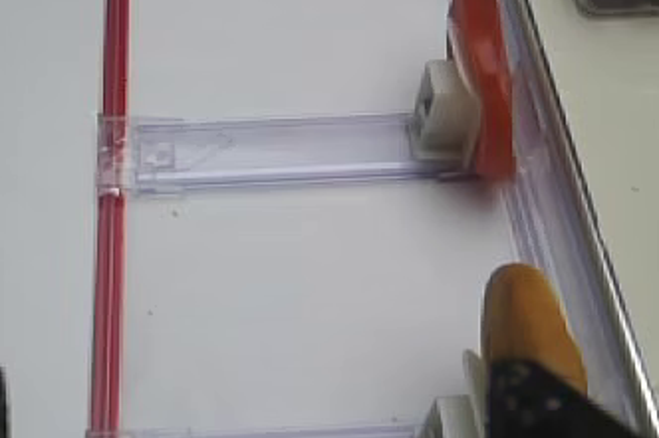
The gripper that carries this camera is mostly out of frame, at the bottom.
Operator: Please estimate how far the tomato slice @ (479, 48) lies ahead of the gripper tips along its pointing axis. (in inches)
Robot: 10.1in.
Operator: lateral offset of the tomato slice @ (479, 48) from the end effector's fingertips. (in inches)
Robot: Right: 3.6in.
